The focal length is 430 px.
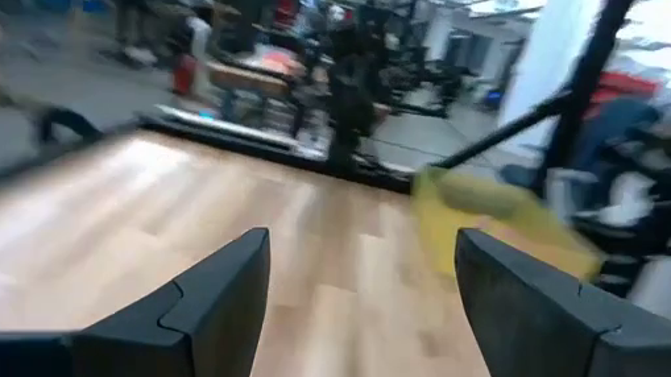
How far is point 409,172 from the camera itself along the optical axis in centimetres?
80.5

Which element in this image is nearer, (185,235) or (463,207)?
(185,235)

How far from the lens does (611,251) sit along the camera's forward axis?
0.79 m

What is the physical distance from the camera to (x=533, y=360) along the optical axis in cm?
7.6

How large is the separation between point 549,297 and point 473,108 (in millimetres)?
5034

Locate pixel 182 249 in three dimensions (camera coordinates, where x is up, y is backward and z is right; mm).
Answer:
(-63, -438, -158)

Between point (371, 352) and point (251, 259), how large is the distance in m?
0.31

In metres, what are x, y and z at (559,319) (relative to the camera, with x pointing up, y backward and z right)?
(-0.020, -0.068, 0.035)

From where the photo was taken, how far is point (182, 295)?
0.07 m

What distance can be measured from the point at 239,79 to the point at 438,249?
141.0cm

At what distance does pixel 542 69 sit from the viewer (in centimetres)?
436.0

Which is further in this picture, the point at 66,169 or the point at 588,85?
the point at 588,85

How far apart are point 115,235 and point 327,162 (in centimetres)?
40.4

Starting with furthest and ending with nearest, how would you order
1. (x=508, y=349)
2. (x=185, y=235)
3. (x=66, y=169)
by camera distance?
(x=66, y=169) → (x=185, y=235) → (x=508, y=349)

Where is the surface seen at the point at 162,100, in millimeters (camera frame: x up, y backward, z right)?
(889, -4259, -1752)

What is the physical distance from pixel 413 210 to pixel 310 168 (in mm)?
196

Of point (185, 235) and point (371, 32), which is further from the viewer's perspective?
point (371, 32)

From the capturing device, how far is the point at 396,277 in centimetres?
49.0

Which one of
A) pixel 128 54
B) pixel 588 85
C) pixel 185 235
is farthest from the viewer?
pixel 128 54

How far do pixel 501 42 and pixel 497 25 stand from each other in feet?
0.60

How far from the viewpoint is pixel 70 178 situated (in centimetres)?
52.0

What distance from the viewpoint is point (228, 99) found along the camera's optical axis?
1798mm

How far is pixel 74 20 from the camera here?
189.65 inches
